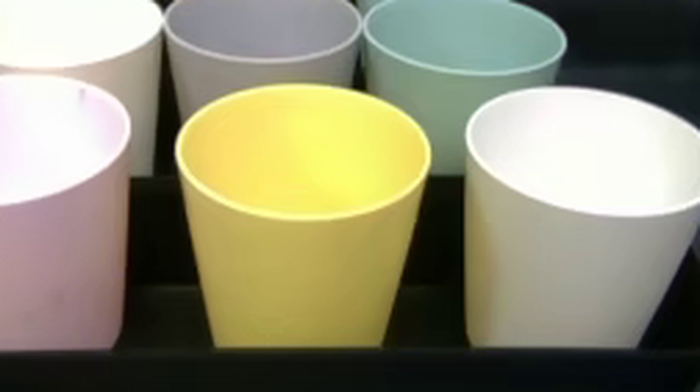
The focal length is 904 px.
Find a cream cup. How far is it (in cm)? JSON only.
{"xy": [590, 213], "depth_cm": 25.6}
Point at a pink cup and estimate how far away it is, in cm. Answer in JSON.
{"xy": [1, 207], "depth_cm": 24.4}
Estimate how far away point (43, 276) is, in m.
0.265
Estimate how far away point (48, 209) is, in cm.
25.2
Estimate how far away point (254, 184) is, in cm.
31.3
